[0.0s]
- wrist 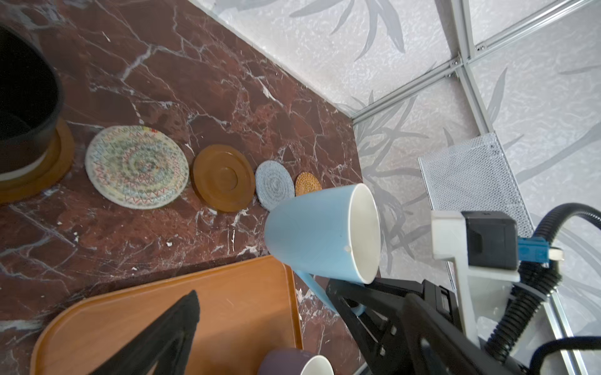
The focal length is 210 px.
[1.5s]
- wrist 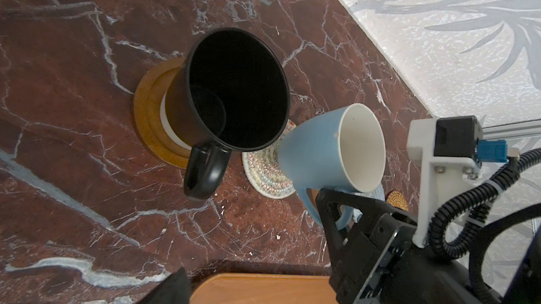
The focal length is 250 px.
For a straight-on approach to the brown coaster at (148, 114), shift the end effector 14.5 centimeters left and 0.5 centimeters up.
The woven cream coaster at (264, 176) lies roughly 23.0 centimeters from the fingertips.
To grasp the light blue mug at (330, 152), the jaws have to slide right.
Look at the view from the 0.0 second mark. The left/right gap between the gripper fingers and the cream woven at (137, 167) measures 20.0 centimeters left.
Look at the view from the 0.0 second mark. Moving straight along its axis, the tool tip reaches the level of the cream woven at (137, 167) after 18.7 centimeters.
